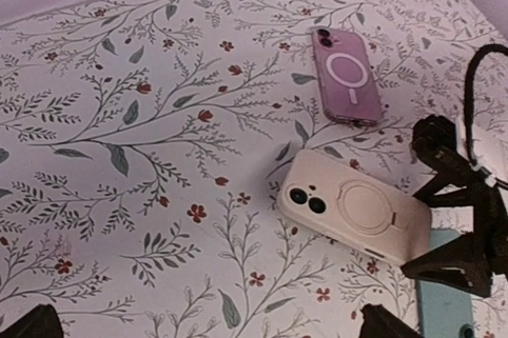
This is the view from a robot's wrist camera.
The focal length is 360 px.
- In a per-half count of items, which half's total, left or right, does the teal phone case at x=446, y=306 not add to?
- left
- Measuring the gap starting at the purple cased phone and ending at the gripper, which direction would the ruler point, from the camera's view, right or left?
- left
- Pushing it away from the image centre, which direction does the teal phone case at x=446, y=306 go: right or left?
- right
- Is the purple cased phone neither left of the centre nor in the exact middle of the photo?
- yes
